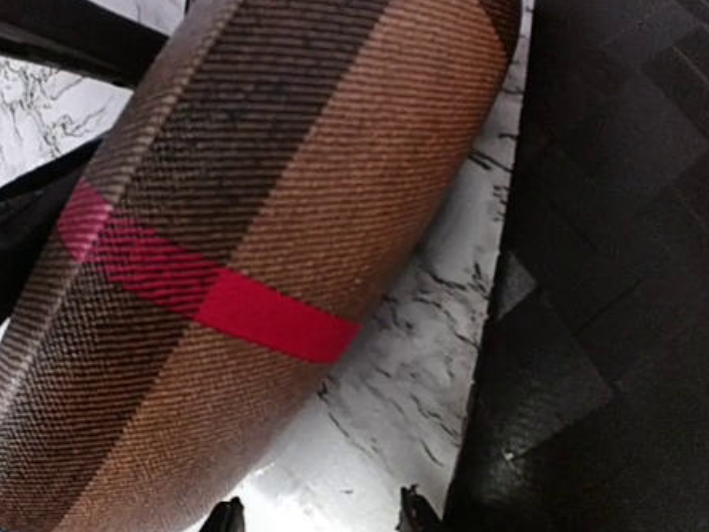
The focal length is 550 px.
Input: How far is point 155,270 from point 340,147?
a) 3.0 cm b) 1.1 cm c) 0.7 cm d) 1.8 cm
Output: a) 3.0 cm
Input: How far is point 3,206 from point 684,158?
a) 12.5 cm b) 21.4 cm
Output: a) 12.5 cm
Input: How far is point 371,168 from point 117,468?
a) 10.8 cm b) 6.0 cm c) 19.4 cm
Output: b) 6.0 cm
Input: depth of point 684,158
a) 26.1 cm b) 46.2 cm c) 14.8 cm d) 8.4 cm
Output: d) 8.4 cm
Input: More than 3 cm between the camera and point 26,326?
a) Yes b) No
Output: a) Yes
Input: How far into the scene is point 340,147, counting from the camera?
a) 3.9 cm b) 7.5 cm
Output: b) 7.5 cm
